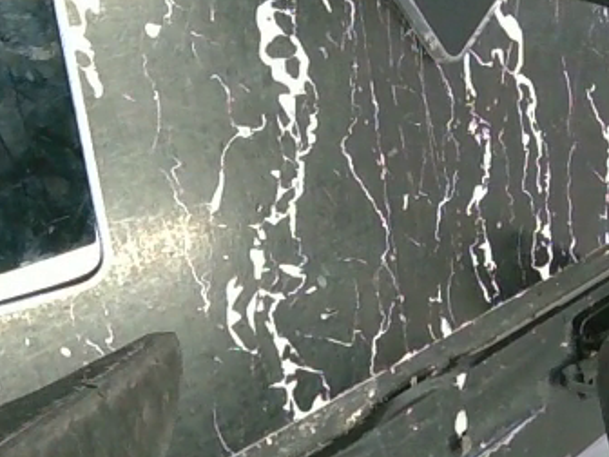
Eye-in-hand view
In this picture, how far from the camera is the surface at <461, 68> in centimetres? 41.0
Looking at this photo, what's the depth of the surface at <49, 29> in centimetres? 26.5
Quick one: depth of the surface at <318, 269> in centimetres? 36.1
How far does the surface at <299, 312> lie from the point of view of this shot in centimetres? 35.8
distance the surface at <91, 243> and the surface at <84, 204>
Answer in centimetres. 1.5
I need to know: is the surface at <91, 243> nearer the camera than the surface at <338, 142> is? Yes
